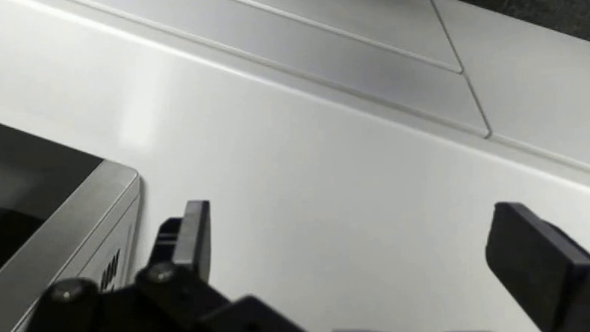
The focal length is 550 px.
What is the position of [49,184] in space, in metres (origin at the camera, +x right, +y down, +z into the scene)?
(-0.223, 0.017, 0.482)

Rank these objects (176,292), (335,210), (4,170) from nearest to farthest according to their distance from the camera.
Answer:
(176,292) < (4,170) < (335,210)

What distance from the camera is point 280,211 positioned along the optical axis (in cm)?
55.8

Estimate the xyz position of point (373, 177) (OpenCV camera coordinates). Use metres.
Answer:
(0.074, 0.010, 0.523)

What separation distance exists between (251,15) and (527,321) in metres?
0.450

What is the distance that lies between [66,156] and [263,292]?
259mm

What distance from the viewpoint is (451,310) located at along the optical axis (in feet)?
1.942

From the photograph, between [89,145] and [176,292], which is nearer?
[176,292]

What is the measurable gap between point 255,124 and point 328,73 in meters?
0.092

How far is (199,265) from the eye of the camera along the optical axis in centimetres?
12.9

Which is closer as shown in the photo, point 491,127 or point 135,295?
point 135,295

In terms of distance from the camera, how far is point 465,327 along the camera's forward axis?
0.600 metres

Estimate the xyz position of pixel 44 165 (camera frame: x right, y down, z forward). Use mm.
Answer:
(-239, -1, 505)

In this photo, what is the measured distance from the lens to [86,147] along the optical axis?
1.819 ft

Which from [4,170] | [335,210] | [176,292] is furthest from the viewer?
[335,210]

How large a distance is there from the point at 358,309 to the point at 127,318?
52.7cm

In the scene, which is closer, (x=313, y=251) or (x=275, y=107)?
(x=275, y=107)

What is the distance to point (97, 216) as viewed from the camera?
0.462 metres

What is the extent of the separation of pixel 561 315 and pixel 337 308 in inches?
19.33

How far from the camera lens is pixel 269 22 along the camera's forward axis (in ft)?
2.108

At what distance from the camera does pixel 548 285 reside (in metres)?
0.141

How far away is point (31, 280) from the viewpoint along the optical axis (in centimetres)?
38.1

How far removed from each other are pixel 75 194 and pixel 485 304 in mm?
421
